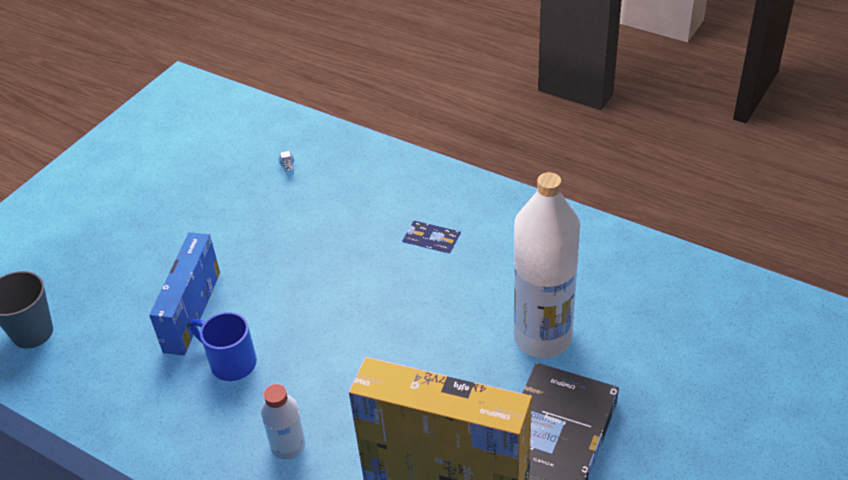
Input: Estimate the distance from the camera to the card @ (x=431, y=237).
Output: Roughly 1.75 metres
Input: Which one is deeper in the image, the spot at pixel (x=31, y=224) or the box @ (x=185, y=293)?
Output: The spot at pixel (x=31, y=224)
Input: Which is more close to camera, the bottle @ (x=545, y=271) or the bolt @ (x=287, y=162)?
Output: The bottle
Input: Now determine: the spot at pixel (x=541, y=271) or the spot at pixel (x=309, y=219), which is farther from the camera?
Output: The spot at pixel (x=309, y=219)
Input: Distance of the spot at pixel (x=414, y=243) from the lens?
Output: Roughly 1.74 metres
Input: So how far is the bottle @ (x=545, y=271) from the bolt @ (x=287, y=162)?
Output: Roughly 0.63 metres
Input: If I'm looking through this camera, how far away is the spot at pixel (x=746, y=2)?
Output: Roughly 3.31 metres
